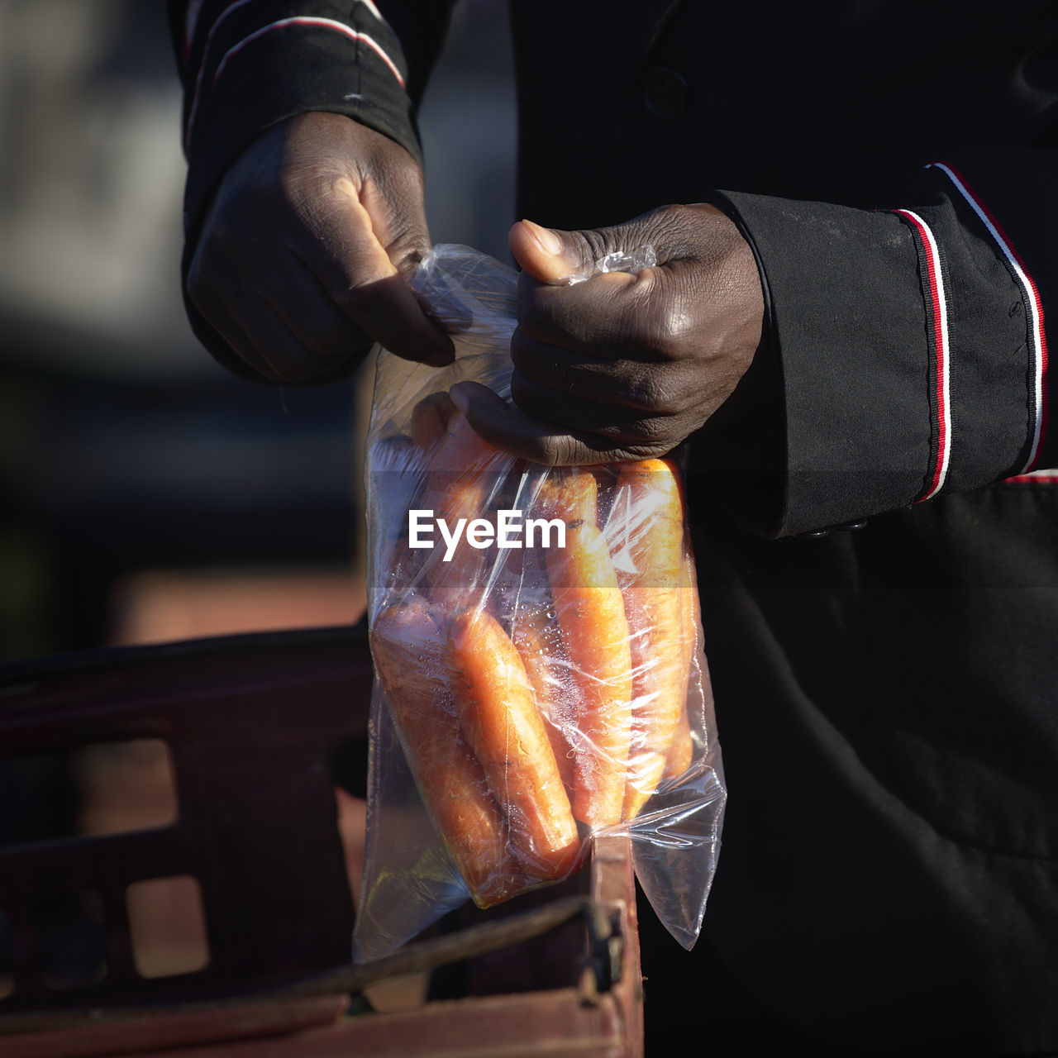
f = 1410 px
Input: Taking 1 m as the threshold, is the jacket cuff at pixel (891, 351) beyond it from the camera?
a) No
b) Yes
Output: a
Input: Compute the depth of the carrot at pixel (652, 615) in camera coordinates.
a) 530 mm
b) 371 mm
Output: a
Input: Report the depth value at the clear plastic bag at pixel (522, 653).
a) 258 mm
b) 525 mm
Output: b
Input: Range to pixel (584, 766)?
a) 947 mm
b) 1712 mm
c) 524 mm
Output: c
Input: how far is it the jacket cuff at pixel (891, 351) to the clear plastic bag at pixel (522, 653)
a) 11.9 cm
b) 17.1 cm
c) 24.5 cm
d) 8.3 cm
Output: b
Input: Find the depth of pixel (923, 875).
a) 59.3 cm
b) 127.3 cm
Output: a
